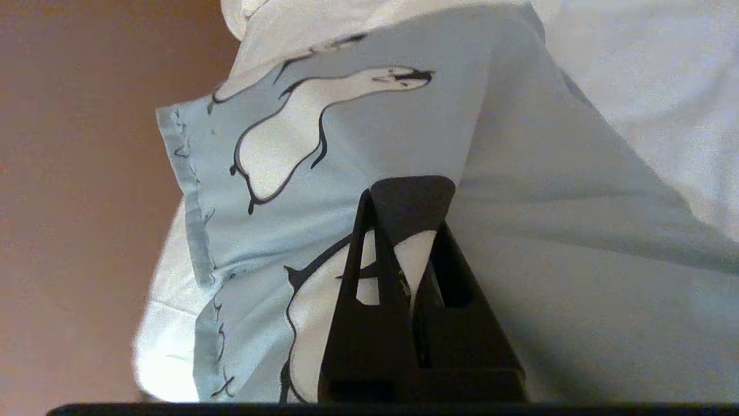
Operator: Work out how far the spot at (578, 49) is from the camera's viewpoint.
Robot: roughly 17.9 in
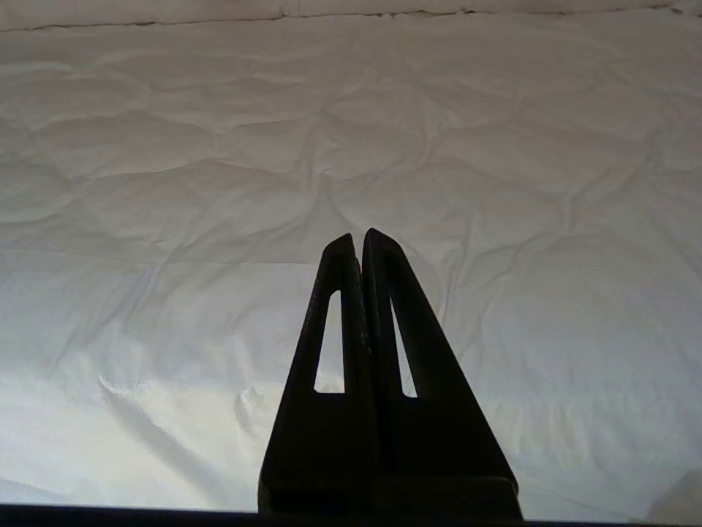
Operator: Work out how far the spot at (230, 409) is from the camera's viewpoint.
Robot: roughly 15.6 in
